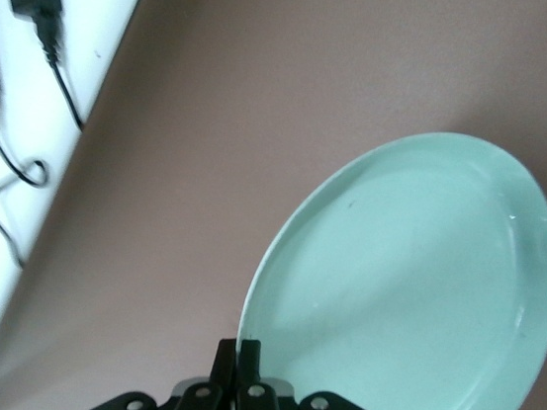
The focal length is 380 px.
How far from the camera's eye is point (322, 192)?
0.150m

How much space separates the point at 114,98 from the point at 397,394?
1.199 ft

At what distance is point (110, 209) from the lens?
424mm

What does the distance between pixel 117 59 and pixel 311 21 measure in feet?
0.660

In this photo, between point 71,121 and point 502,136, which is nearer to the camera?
point 502,136

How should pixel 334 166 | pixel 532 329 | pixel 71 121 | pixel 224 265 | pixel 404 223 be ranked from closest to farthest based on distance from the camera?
1. pixel 404 223
2. pixel 532 329
3. pixel 334 166
4. pixel 224 265
5. pixel 71 121

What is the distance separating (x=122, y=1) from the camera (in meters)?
0.364

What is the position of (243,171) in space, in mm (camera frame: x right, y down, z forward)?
(-27, -30, 348)

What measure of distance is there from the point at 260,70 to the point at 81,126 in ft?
0.732

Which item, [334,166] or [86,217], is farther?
[86,217]

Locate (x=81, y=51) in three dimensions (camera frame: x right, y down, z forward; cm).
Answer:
(-20.0, -15.9, 39.5)

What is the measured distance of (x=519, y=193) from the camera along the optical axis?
0.584 ft

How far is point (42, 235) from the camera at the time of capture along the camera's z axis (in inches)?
18.95

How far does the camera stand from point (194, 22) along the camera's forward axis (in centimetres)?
33.8

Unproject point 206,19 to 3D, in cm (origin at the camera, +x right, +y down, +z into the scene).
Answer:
(-5.8, -16.0, 33.3)

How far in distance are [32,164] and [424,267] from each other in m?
0.472

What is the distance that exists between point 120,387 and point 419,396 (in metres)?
0.426

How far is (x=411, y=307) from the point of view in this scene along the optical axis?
0.174m

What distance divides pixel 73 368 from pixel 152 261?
242 mm

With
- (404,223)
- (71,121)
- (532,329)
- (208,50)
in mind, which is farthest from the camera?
(71,121)

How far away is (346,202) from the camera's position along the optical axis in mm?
157

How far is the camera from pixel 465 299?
0.182 m

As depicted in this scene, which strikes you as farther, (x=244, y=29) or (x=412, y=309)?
(x=244, y=29)
